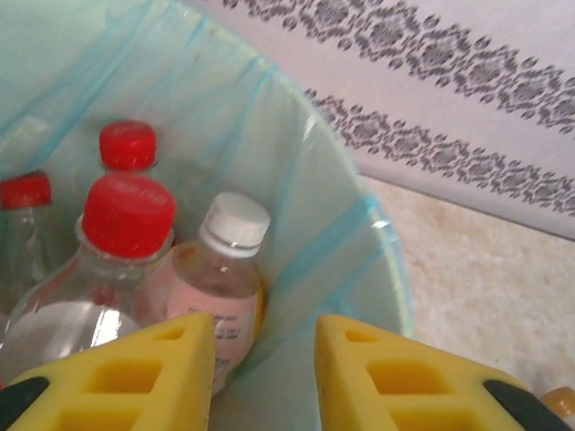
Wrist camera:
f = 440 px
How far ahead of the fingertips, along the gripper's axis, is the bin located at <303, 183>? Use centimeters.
10.9

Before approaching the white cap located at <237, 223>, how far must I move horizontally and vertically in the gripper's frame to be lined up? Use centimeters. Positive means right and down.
[-1.3, 3.6]

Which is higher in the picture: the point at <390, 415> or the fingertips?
the fingertips

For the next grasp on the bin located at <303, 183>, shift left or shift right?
right

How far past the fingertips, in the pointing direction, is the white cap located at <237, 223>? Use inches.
4.0

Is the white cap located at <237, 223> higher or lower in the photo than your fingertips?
higher

